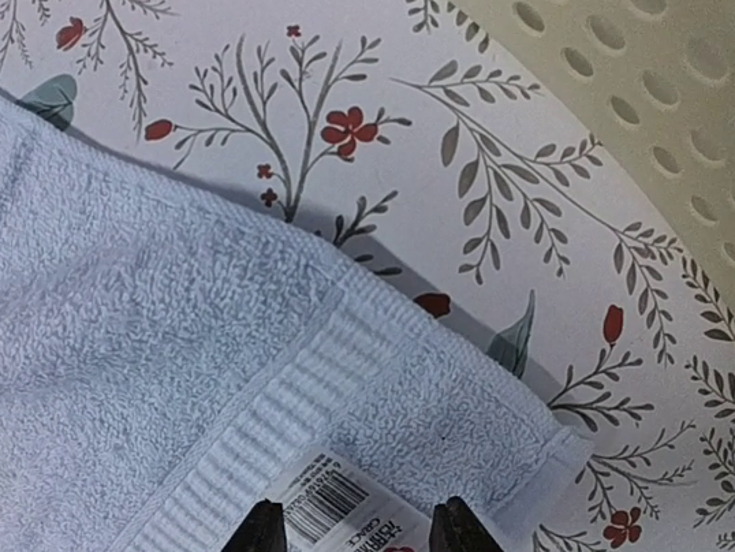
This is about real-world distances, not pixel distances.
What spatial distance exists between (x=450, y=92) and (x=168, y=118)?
74 millimetres

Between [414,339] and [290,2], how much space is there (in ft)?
0.313

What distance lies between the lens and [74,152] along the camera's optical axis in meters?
0.111

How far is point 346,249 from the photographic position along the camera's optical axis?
112 millimetres

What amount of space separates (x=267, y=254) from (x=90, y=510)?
0.317ft

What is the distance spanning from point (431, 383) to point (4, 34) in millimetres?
178

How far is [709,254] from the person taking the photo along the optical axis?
0.099 m

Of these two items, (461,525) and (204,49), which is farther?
(204,49)

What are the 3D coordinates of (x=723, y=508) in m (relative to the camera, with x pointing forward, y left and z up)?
(0.111, -0.120, -0.077)

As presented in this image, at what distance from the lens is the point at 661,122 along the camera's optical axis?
0.262 feet

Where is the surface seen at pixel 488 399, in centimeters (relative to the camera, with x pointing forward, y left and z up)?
(10.7, -2.9, -3.0)

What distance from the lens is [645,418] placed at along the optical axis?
11.1 centimetres

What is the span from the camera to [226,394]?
111 millimetres

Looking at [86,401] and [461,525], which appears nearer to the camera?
[461,525]

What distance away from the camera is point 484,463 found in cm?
10.9

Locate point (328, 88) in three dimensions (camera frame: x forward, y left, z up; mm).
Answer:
(112, 10, 48)

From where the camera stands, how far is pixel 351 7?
0.112 m

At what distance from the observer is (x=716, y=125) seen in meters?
0.066

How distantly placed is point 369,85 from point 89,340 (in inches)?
3.99

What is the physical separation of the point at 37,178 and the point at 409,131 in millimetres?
108

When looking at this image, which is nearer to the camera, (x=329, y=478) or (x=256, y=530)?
(x=256, y=530)
